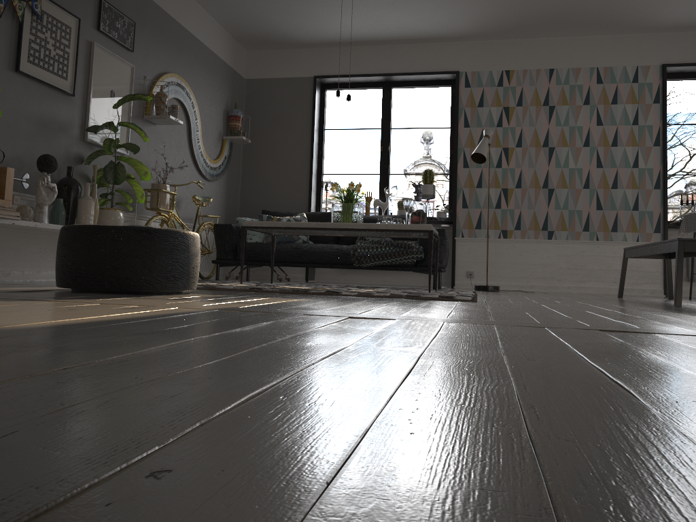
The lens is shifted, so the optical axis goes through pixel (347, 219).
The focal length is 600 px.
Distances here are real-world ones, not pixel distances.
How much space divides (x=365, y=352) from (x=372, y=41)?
22.1 ft

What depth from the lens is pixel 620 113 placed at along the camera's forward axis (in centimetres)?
690

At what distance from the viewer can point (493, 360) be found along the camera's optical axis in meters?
1.12

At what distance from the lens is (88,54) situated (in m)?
4.74

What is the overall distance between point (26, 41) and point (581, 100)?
571 centimetres

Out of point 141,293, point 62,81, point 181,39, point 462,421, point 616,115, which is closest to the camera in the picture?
point 462,421

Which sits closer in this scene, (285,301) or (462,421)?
(462,421)

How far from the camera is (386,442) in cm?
55

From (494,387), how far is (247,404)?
358 mm

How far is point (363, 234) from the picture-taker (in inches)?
192

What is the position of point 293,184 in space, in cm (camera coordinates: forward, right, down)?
(765, -70, -45)

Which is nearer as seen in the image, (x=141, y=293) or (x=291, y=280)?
(x=141, y=293)

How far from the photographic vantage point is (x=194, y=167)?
655cm

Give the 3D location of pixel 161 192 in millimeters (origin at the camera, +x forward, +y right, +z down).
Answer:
(5423, -1683, -252)

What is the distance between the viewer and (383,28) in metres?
7.04

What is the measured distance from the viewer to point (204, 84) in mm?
6756

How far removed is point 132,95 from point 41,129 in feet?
2.54

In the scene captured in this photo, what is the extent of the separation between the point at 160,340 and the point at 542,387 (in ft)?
2.43

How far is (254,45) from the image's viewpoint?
7749 millimetres

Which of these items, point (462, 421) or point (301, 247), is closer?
point (462, 421)

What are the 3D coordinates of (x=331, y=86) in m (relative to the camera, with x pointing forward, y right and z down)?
(7.87, -0.22, -1.74)

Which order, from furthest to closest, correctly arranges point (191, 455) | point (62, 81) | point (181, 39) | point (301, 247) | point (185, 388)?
point (181, 39)
point (301, 247)
point (62, 81)
point (185, 388)
point (191, 455)

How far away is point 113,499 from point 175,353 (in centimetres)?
69
